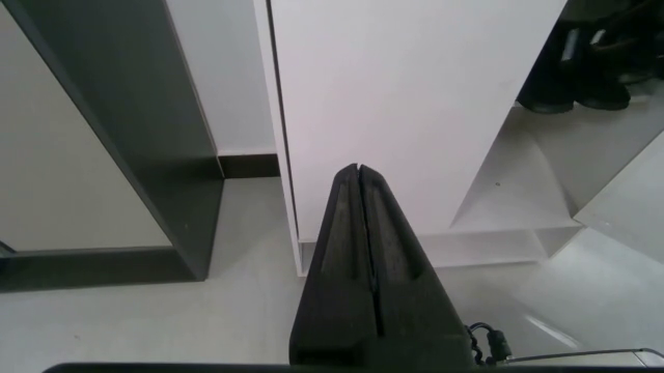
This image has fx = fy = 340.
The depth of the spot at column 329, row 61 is 12 inches.
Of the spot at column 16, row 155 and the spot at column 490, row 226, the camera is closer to the spot at column 16, row 155.
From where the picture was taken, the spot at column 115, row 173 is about 16 inches away.
